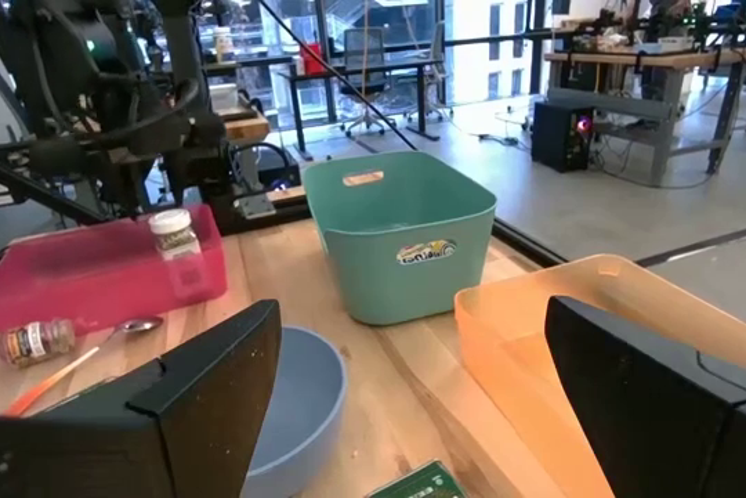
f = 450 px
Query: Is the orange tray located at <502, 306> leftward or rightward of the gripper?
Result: It's right for the orange tray located at <502, 306>.
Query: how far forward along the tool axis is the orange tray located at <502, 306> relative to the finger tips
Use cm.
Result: Around 27.1 cm to go.
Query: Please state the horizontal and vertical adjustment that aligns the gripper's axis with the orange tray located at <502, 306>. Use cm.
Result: Shift 9.9 cm to the right and 14.0 cm down.
